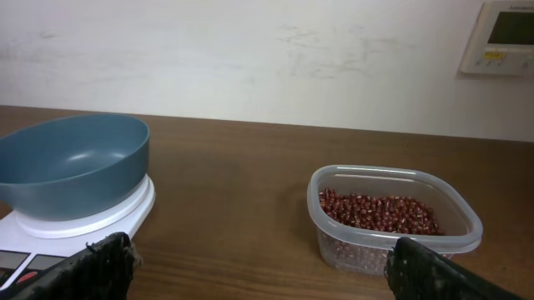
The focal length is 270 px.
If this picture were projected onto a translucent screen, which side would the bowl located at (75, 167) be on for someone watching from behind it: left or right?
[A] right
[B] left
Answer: A
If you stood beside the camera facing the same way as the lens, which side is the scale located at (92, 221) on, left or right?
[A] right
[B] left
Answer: B
